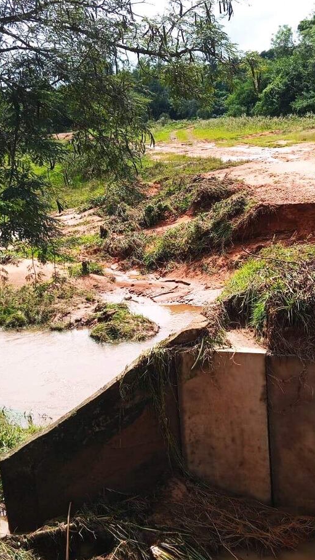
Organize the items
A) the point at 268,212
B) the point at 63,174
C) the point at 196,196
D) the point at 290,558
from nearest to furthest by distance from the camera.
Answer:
1. the point at 290,558
2. the point at 63,174
3. the point at 268,212
4. the point at 196,196

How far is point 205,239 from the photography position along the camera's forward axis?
14.0m

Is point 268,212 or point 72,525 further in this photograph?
point 268,212

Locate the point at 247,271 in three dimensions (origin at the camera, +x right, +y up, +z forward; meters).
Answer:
(1.04, 0.10, 6.83)

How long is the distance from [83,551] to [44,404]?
130 inches

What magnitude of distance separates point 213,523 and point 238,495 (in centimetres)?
49

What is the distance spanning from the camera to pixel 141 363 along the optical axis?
5885 mm

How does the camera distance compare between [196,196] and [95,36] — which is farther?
[196,196]

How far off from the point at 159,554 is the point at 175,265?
9513mm

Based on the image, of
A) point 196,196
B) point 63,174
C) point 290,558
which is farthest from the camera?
point 196,196

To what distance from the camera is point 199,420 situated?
19.6ft

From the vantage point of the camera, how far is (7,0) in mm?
5594

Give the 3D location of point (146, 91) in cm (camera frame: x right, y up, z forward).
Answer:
(-12, 206, 643)

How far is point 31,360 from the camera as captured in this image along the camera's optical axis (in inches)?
411

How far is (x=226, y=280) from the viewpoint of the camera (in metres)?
12.3

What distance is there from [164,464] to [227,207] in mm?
8834

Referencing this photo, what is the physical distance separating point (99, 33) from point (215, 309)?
9.96ft

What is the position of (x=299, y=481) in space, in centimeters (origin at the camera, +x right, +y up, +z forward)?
(137, -193, 573)

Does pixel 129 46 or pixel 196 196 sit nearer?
pixel 129 46

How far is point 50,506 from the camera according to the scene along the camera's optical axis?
18.9ft

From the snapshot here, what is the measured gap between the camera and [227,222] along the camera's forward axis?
1372 centimetres

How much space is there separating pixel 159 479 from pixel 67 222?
1418cm

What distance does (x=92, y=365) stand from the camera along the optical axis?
9.82 m
